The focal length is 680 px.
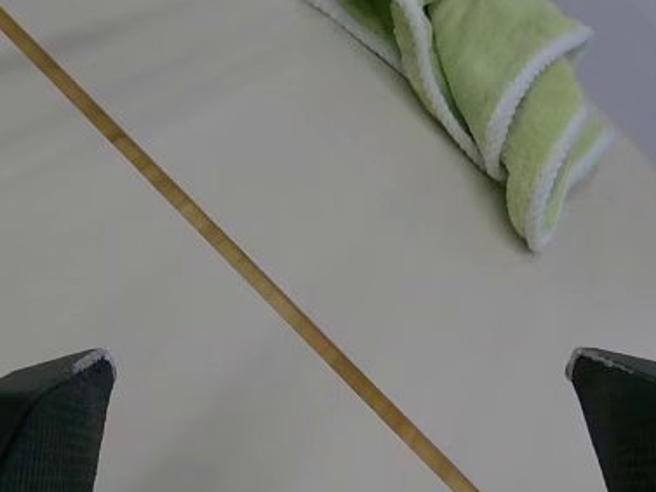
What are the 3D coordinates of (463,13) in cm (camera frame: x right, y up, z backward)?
(7.7, 13.2, -40.6)

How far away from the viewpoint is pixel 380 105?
0.38m

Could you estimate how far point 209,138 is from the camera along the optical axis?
0.933 feet

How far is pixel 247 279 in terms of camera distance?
0.829 feet

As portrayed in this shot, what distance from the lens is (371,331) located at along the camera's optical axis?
0.896ft

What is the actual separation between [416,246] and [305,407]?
0.12m

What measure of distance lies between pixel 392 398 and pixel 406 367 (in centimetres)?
1.9

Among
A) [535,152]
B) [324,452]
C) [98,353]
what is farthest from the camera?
[535,152]

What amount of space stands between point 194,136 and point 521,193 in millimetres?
181

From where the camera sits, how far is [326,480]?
22.0 centimetres

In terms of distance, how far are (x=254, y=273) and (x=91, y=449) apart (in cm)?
16.9

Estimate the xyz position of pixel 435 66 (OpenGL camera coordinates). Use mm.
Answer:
(59, 97, -386)

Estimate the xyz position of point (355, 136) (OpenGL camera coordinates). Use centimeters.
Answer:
(1.4, 5.4, -34.7)

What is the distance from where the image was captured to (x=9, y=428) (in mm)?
66

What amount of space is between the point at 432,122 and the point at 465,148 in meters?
0.03

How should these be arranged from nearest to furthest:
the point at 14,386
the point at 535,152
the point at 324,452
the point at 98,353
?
the point at 14,386 → the point at 98,353 → the point at 324,452 → the point at 535,152

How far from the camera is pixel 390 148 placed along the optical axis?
35.8 cm

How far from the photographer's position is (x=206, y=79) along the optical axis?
306 mm

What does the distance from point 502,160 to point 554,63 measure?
0.200 ft

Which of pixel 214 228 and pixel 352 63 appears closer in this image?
pixel 214 228

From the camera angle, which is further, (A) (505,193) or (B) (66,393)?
(A) (505,193)

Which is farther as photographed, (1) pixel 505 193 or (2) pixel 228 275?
(1) pixel 505 193

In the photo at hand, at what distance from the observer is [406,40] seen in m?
0.38
